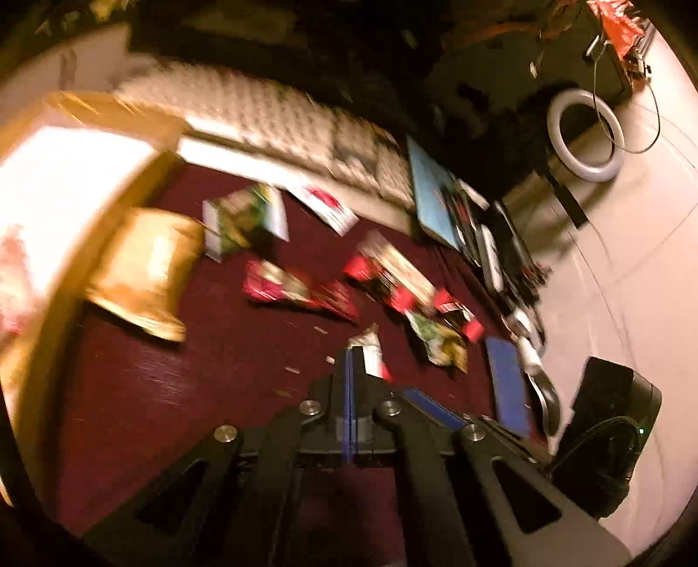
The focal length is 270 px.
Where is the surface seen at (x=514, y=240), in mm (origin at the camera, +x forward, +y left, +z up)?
(340, -250, 71)

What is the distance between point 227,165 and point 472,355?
31.4 centimetres

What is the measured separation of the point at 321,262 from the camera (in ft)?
0.72

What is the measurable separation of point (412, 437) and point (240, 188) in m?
0.23

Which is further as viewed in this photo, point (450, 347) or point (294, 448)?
point (450, 347)

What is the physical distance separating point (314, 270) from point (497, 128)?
1.220ft

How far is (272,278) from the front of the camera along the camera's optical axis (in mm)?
176

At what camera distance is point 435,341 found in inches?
8.11

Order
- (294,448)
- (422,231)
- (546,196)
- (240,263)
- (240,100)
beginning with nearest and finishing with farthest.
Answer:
(294,448)
(240,263)
(240,100)
(422,231)
(546,196)

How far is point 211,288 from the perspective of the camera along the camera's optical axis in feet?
0.52

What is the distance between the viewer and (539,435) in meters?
0.25

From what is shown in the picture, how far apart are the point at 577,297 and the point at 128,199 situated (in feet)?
1.77

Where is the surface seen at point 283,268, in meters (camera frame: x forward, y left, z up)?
(0.186, 0.045, 0.014)

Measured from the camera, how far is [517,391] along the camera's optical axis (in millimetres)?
257

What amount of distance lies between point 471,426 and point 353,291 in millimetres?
162

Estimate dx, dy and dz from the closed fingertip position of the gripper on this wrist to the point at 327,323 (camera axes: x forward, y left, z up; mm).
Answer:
(61, 13, 10)

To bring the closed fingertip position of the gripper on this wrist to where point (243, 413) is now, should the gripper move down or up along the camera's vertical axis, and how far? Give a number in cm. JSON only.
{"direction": "down", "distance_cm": 3.4}

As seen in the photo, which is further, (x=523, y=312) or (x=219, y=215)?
(x=523, y=312)

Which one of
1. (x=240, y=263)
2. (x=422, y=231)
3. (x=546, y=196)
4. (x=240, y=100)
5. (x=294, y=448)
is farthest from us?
(x=546, y=196)

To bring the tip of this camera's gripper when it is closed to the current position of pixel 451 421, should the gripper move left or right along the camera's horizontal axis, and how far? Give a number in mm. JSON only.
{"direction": "right", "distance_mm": 34}

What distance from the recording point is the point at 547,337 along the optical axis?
0.34 m

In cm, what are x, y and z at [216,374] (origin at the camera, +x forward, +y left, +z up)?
(13.3, 7.3, -4.8)

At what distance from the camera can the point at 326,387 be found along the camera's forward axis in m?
0.09

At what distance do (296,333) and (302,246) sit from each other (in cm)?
7.7

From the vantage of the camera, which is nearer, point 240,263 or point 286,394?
point 286,394

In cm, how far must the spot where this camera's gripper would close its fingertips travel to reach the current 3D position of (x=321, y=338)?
5.4

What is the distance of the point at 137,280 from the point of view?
0.11m
